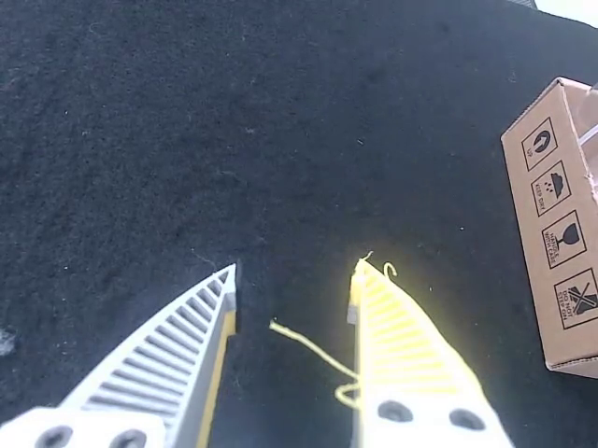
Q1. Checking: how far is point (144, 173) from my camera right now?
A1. 21.4 cm

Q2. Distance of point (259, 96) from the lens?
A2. 25.9 cm

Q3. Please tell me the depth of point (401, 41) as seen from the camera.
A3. 31.7 cm

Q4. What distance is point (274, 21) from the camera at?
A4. 29.9 cm

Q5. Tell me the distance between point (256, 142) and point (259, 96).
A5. 3.7 cm

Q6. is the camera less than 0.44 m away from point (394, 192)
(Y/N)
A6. Y

